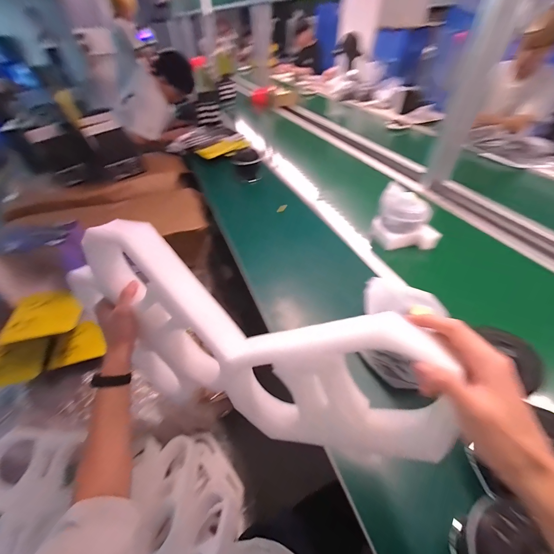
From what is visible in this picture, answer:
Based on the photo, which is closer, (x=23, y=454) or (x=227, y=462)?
(x=23, y=454)

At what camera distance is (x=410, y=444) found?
285 mm

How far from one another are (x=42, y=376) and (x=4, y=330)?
163 mm

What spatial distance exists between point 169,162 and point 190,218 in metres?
0.47

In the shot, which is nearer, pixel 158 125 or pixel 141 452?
pixel 141 452

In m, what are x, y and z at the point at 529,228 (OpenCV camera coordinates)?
(0.886, -0.171, 0.913)

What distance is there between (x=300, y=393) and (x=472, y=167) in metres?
1.92

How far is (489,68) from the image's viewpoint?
31.43 inches

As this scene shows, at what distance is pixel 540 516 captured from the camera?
0.20m

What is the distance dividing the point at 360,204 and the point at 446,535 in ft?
5.96

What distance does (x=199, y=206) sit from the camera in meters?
1.10

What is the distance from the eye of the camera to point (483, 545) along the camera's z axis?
0.986 feet

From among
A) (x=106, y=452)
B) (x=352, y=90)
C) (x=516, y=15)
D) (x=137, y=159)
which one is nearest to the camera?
(x=106, y=452)

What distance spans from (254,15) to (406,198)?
2036 mm

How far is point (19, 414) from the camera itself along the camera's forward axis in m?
0.69

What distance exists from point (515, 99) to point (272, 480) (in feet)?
7.37

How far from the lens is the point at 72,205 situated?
1032mm

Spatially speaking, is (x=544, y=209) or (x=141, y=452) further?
(x=544, y=209)

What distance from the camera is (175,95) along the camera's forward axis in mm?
1508

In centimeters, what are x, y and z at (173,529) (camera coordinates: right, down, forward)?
(-23.8, 58.2, 60.2)

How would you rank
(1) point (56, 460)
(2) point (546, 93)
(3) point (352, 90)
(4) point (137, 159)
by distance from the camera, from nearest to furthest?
(1) point (56, 460) < (4) point (137, 159) < (2) point (546, 93) < (3) point (352, 90)

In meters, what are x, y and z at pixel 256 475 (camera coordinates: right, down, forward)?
(-0.075, 0.721, 0.945)

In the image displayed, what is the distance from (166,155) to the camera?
1.33 meters
